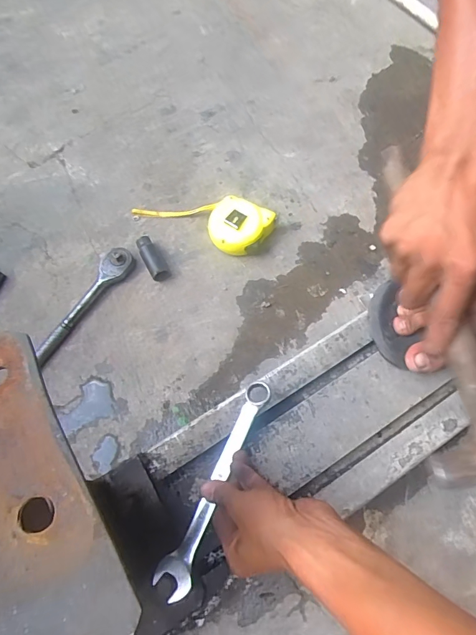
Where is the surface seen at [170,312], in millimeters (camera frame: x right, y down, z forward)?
(-87, -7, 526)

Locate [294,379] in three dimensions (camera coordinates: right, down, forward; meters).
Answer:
(0.060, 0.066, 0.439)

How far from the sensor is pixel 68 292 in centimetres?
53.2

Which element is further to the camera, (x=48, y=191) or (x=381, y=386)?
(x=48, y=191)

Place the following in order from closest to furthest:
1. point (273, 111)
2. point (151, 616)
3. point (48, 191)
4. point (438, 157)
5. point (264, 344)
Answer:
point (438, 157), point (151, 616), point (264, 344), point (48, 191), point (273, 111)

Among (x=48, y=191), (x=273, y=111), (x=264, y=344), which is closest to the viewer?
(x=264, y=344)

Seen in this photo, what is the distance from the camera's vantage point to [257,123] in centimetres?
65.0

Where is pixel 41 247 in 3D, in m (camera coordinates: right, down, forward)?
(-0.263, -0.094, 0.550)

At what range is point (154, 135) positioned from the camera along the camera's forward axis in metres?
0.634

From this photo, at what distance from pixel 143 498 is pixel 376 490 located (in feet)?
0.733

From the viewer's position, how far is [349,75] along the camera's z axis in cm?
68.8

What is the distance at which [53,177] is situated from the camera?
0.595 meters

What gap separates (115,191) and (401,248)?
43.1cm

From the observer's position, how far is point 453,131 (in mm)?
302

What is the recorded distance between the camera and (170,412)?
477 millimetres

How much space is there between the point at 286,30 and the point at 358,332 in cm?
60.4

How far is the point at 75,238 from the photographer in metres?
0.560

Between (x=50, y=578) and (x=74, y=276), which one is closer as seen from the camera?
(x=50, y=578)

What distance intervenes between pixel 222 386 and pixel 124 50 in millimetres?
600

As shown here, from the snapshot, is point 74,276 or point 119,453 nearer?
point 119,453

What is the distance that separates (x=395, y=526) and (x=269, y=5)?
34.33 inches

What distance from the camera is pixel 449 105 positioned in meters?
0.303

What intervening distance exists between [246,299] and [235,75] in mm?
411
